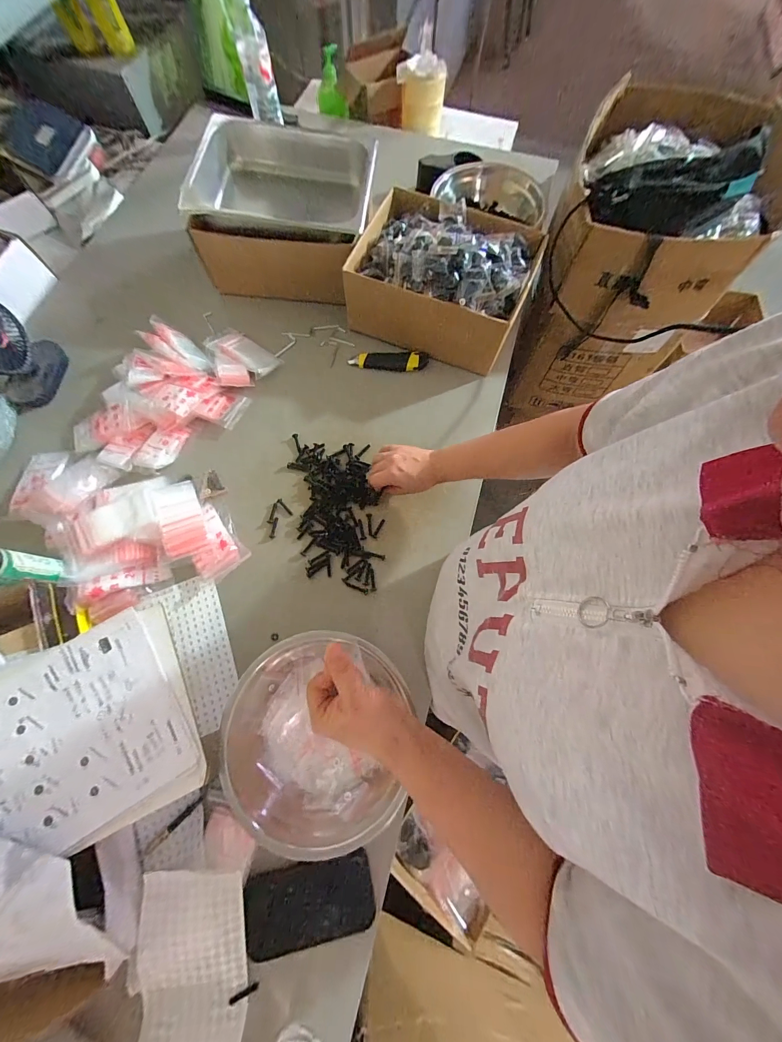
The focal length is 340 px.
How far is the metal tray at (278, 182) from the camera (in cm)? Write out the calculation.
Opposite edges: (188, 170), (370, 201)
True size parallel to the image plane ≈ 38.8 cm
Size in the image = √((370 - 188)² + (201 - 170)²) = 185 px
Distance = focal length · true size / size in the image = 340 · 38.8 / 185 = 71.3 cm
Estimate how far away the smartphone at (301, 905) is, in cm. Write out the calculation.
Opposite edges: (244, 922), (373, 889)
True size parallel to the image plane ≈ 17.5 cm
Size in the image = √((373 - 244)² + (922 - 889)²) = 133 px
Distance = focal length · true size / size in the image = 340 · 17.5 / 133 = 44.7 cm
